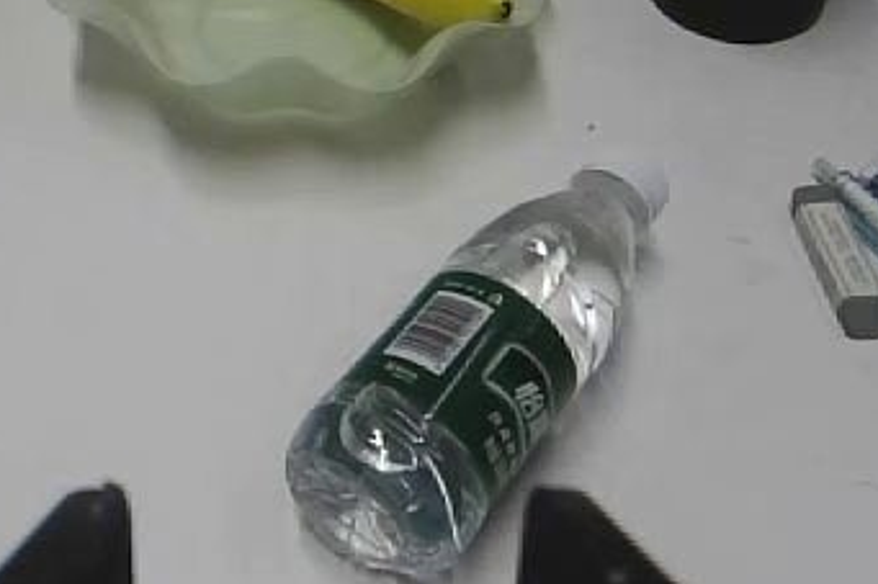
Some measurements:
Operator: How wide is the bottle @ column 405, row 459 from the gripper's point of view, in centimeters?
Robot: 5.4
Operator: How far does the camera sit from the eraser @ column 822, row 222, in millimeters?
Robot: 471
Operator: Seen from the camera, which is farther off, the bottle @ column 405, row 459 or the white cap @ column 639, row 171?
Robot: white cap
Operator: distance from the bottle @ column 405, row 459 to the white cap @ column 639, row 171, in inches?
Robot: 6.3
